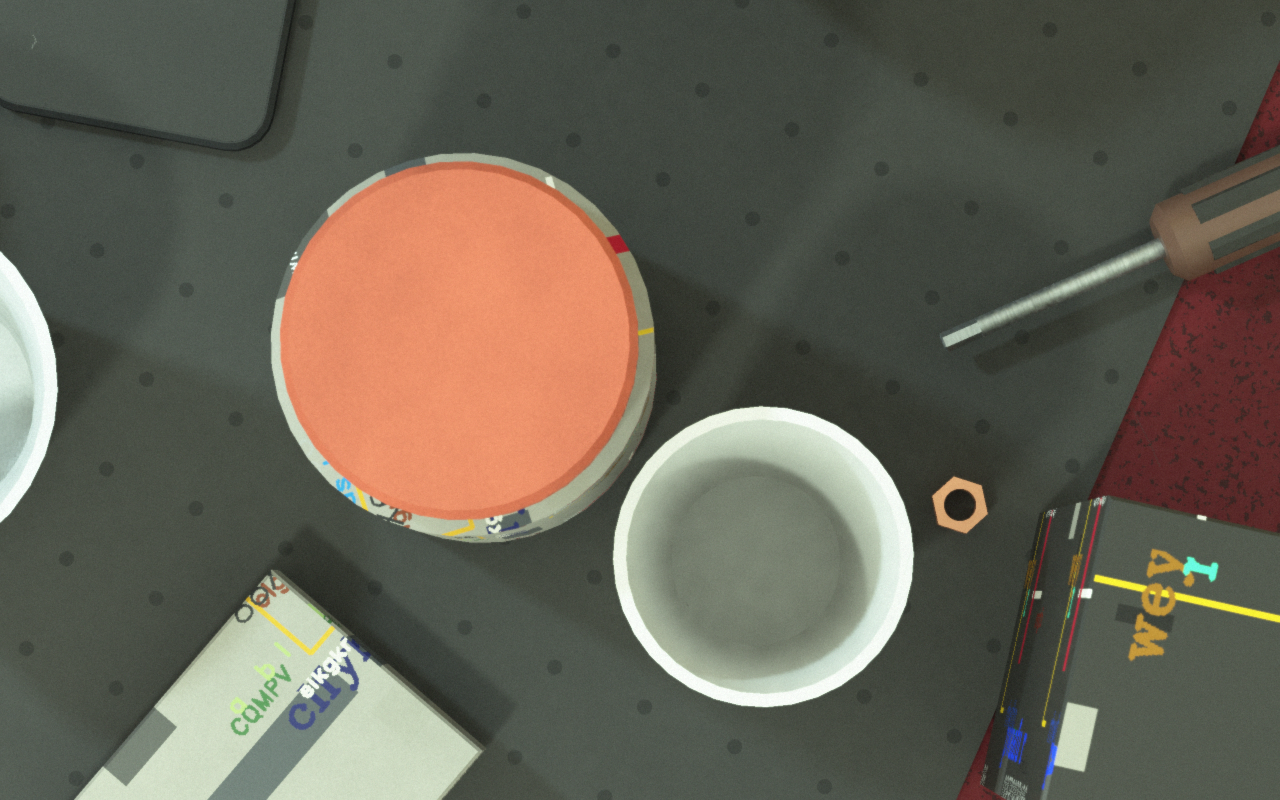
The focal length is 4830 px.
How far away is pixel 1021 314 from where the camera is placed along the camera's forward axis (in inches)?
48.23

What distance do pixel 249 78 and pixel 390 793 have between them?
18.6 cm

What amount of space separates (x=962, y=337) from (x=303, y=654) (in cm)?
18.5

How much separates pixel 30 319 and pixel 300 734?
0.131 m

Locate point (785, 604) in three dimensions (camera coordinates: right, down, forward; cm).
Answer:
(3.7, 5.2, 123.2)

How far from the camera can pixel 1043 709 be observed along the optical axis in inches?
42.70

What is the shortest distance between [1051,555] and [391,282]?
0.594 ft

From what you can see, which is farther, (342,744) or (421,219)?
(342,744)

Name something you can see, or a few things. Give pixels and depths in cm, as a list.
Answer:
- nut (976, 497): 123.0 cm
- cup (763, 556): 123.3 cm

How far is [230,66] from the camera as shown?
1.235 metres

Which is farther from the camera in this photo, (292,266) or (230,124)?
(230,124)

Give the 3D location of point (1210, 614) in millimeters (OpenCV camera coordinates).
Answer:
(122, 46, 1036)

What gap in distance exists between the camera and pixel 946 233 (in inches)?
48.82

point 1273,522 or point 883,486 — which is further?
point 1273,522

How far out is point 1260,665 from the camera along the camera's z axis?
103.5 cm

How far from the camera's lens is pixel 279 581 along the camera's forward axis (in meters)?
1.212

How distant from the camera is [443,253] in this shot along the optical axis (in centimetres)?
109.7

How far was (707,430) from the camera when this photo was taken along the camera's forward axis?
1129mm
